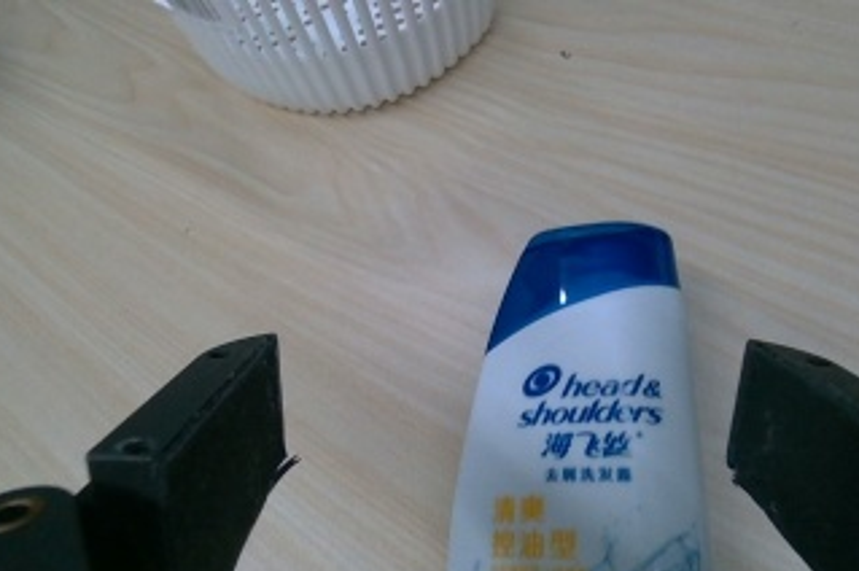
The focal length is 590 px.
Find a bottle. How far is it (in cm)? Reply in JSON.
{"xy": [577, 531], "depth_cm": 12.5}
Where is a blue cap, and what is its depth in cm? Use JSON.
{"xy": [582, 262], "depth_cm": 15.4}
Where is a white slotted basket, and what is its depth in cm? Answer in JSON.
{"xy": [321, 55], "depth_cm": 21.3}
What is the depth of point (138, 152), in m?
0.260
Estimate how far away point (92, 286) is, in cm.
23.0
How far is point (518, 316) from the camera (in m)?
0.156
